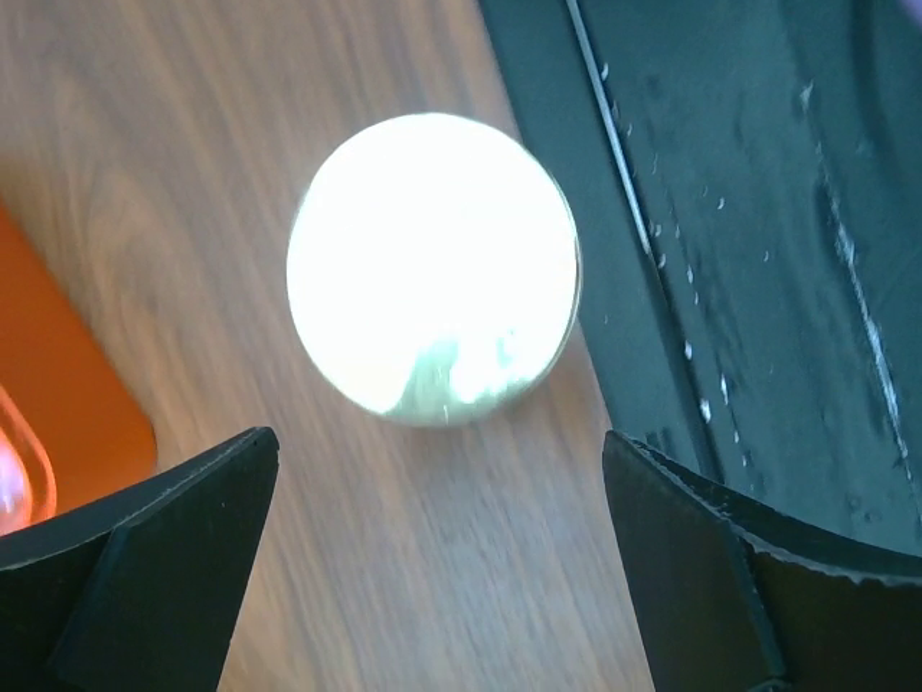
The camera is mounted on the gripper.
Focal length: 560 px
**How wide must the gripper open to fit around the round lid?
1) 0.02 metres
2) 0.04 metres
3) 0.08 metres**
3

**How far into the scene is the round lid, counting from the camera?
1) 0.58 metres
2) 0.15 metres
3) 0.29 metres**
2

